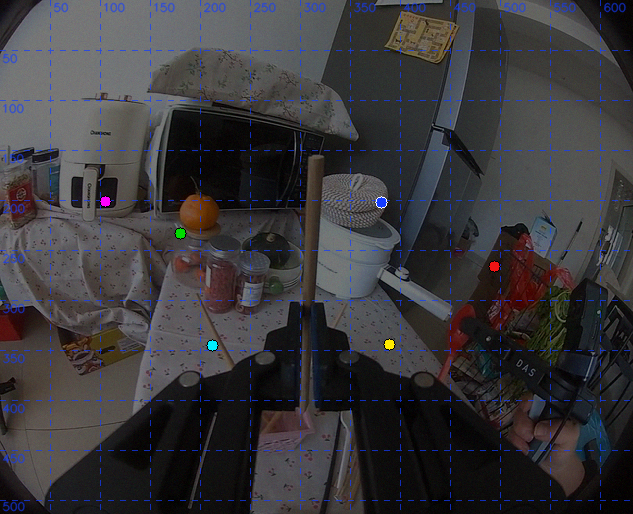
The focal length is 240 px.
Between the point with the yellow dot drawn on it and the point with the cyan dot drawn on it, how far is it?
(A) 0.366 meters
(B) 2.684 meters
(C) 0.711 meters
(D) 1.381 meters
(A)

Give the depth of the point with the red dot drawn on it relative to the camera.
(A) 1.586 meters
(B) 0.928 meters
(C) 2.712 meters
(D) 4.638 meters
(B)

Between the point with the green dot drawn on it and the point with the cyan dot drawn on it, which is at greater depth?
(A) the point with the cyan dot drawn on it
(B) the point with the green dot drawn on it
(B)

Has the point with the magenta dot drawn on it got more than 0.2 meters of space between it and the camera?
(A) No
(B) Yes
(B)

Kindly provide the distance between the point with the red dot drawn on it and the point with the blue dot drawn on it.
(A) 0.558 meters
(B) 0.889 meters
(B)

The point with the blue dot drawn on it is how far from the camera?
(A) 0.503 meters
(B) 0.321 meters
(A)

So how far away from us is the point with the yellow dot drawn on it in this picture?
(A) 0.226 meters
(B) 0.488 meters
(B)

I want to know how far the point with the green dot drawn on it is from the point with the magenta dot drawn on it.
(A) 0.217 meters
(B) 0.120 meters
(A)

